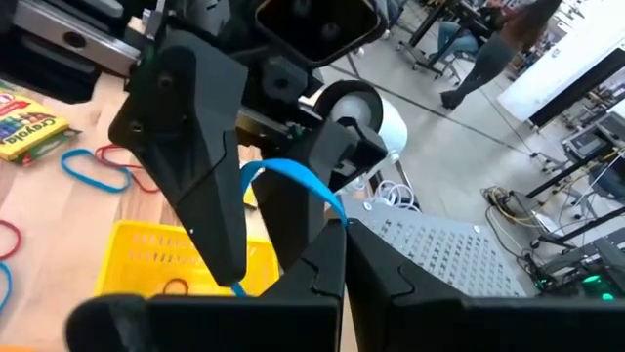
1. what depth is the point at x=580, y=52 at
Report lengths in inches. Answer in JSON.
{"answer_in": 185.1}
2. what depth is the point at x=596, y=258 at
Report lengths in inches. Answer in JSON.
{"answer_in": 88.3}
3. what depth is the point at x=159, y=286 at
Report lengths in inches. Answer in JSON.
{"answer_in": 12.2}
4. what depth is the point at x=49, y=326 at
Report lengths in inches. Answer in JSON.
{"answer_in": 9.9}
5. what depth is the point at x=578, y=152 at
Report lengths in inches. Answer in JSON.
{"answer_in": 128.6}
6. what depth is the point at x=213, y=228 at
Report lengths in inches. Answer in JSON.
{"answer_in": 4.1}
